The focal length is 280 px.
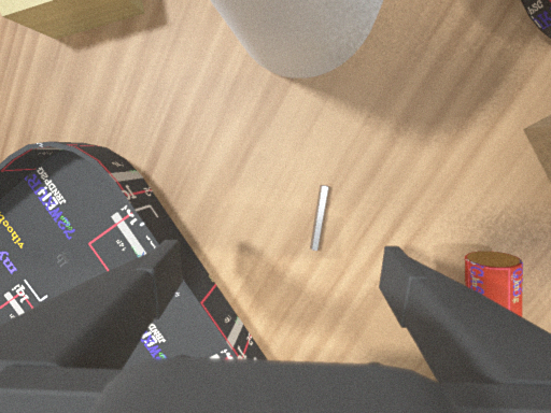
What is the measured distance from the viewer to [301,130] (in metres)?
0.141

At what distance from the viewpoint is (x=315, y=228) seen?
0.473 feet

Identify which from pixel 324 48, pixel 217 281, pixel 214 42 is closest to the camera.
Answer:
pixel 324 48

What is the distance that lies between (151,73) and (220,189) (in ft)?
0.229

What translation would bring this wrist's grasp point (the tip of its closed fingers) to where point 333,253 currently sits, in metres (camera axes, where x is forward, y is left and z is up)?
(0.028, -0.028, 0.000)

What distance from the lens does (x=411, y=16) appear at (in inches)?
4.91

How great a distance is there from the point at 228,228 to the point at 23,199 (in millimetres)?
128

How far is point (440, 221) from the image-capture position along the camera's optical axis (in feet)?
0.455

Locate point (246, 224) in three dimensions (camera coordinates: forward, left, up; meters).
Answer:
(0.154, 0.016, -0.010)

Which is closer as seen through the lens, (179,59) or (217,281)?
(179,59)

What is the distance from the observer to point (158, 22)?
14.2 cm

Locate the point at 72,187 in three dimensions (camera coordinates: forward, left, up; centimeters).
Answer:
(16.3, 11.7, 1.1)

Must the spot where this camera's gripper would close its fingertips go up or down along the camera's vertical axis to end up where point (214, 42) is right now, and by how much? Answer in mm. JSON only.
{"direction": "up", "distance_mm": 106}

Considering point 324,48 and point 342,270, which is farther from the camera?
point 342,270

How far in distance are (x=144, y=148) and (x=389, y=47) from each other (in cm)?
13.3

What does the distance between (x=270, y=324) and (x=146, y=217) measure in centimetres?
9.1

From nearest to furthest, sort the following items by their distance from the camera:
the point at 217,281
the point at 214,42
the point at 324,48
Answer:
1. the point at 324,48
2. the point at 214,42
3. the point at 217,281

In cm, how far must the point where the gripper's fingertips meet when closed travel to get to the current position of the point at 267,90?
8.5

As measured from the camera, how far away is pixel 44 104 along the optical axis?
6.28 inches

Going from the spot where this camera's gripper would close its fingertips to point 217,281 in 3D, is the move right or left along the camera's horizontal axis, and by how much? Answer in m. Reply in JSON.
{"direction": "left", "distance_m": 0.036}

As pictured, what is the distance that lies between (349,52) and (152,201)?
4.81 inches

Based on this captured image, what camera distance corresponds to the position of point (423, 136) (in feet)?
0.436

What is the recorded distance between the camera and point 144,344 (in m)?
0.176

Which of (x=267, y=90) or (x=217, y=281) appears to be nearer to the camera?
(x=267, y=90)

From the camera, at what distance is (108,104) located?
0.505ft

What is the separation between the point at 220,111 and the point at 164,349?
146mm

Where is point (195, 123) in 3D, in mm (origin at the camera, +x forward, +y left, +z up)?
(148, 42, 44)
